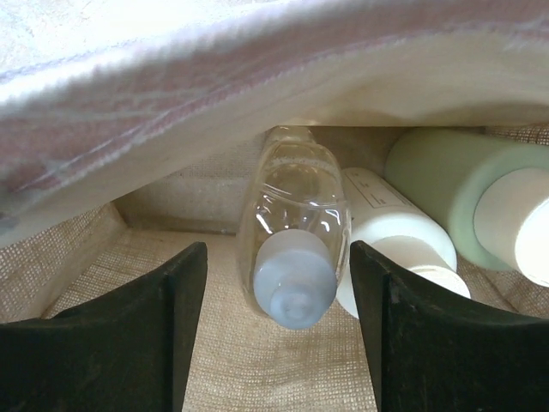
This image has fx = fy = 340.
Operator: I'm trying to tell which is farther from the camera, the white cap at <413, 254> or the point at <116, 342>.
Robot: white cap at <413, 254>
Operator: How much deeper does the point at <166, 250> sit in the image than the cream cap at <508, 216>? (Unit: millimetres)
Robot: 138
Operator: Estimate, in the real 3D scene, the distance from the white cap at <413, 254> to the point at <295, 256>. (Unit: millimetres)
Robot: 70
